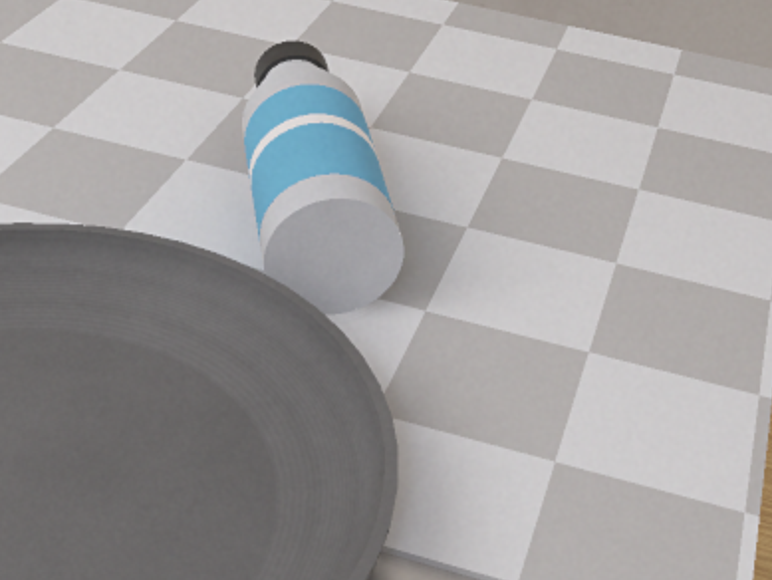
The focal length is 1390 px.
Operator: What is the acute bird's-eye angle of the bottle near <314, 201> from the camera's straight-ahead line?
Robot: 13 deg
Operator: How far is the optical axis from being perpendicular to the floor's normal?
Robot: 35 deg
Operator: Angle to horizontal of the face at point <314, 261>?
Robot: 90 deg
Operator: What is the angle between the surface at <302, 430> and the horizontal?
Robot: 21 deg
